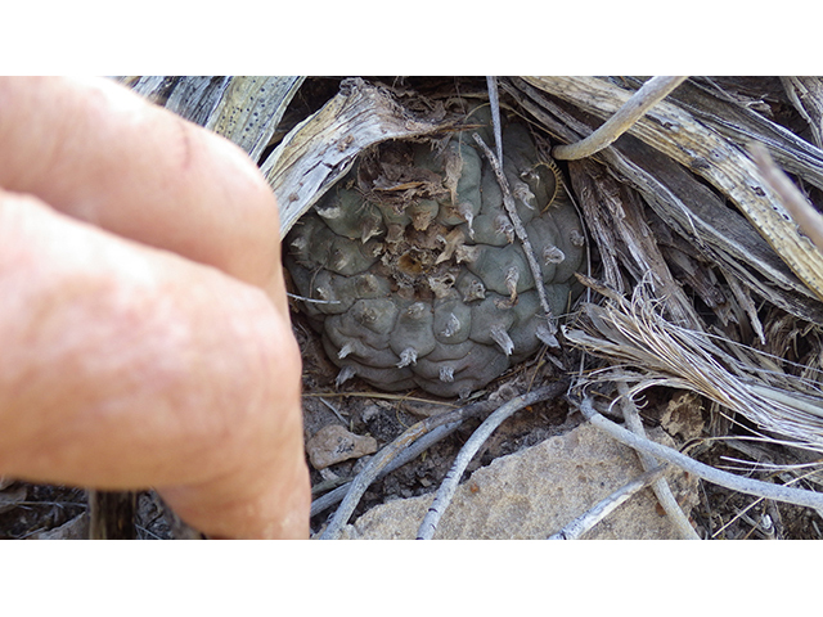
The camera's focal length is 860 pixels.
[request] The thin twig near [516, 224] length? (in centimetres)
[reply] Probably 3.6 centimetres.
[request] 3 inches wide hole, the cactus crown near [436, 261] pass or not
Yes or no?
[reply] Yes.
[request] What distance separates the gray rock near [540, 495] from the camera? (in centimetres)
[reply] That's 14.5 centimetres.
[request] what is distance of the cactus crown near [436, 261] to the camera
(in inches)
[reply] It's roughly 6.1 inches from the lens.
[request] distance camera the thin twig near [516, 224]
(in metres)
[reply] The depth is 0.154 metres.
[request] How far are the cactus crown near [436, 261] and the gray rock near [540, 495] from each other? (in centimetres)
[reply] About 4.5 centimetres, straight-line.
